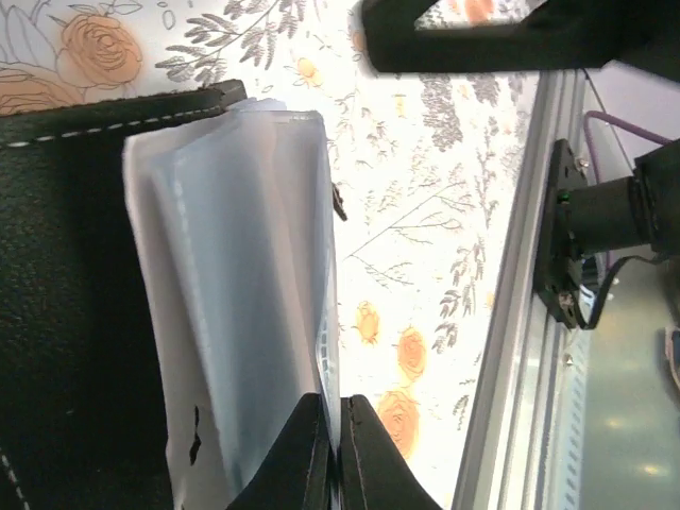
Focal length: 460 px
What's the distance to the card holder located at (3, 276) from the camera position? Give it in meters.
around 0.126 m
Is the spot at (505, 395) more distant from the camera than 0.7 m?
no
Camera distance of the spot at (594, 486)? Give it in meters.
around 0.394 m
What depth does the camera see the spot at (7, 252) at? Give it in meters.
around 0.128 m
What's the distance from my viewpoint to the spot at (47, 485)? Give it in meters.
around 0.128 m
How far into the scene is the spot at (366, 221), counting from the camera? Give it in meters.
around 0.248 m
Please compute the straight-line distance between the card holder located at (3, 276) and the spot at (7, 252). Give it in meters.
around 0.007 m
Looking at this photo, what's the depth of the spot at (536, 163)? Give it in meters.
around 0.440 m
